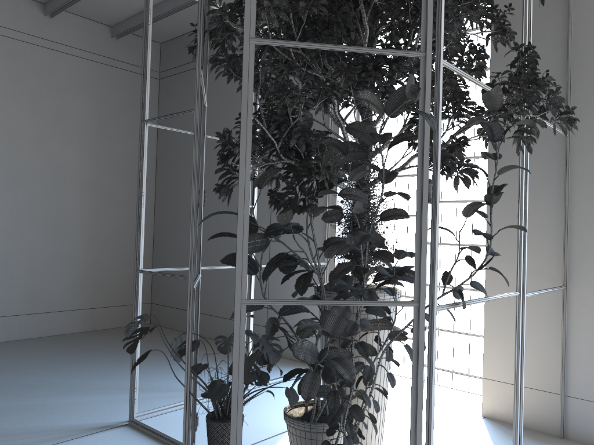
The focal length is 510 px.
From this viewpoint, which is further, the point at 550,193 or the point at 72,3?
the point at 72,3

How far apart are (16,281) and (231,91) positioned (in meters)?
3.65

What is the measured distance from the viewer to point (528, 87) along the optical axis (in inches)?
115

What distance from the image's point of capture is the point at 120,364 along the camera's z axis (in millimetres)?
5477

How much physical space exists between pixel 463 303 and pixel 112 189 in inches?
241

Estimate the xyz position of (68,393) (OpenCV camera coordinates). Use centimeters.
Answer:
(-199, 149, 447)

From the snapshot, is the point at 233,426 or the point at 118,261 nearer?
the point at 233,426

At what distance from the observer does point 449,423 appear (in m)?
4.02

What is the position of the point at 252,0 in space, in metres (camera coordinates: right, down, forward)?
(-0.19, -0.94, 2.16)

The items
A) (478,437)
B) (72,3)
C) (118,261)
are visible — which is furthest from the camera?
(118,261)

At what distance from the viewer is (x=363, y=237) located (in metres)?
2.22

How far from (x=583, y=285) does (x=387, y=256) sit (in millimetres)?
2250

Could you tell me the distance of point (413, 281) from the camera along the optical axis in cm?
297

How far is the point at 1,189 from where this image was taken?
6.31 m

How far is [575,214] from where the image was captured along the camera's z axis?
3807 millimetres

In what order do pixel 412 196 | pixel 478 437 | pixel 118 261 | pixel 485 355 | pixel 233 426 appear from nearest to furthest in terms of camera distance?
pixel 233 426, pixel 478 437, pixel 485 355, pixel 412 196, pixel 118 261

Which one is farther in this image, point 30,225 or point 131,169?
point 131,169

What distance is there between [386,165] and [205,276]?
2.98 m

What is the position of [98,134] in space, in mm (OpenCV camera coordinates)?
(-2785, -1236, 7232)

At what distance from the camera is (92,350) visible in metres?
6.06

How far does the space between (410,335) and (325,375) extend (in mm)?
3106

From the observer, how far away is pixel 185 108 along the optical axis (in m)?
7.47

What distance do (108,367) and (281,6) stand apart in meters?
4.26
